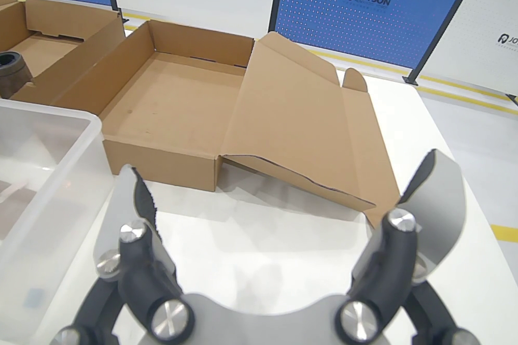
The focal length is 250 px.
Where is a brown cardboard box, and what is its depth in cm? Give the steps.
Position in the image: (174, 96)
Edge pixels: (79, 79), (382, 141)
Size in pixels = √((382 − 79)² + (141 − 79)²) = 309 px
True size ≈ 48.1 cm
Depth = focal length × true size / size in pixels = 250 × 48.1 / 309 = 38.9 cm
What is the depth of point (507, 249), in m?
1.230
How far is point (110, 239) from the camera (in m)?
0.081
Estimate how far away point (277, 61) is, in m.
0.464
